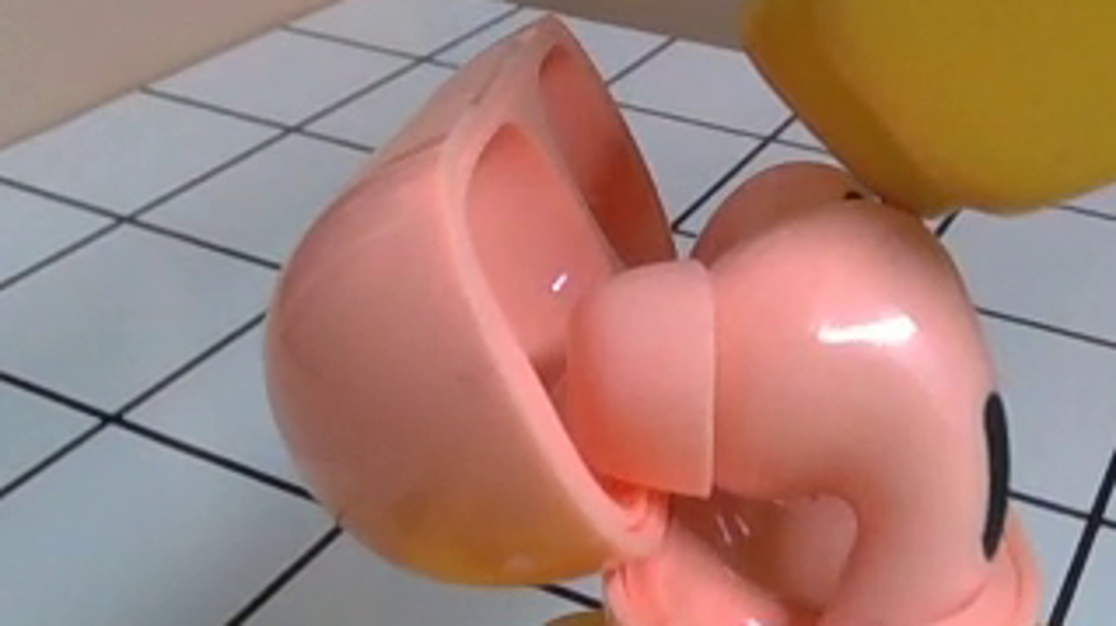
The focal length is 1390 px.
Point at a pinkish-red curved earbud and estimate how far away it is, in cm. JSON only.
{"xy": [806, 368], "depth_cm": 6.6}
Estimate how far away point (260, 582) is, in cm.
38.7
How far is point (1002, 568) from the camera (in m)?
0.073
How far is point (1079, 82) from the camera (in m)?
0.062
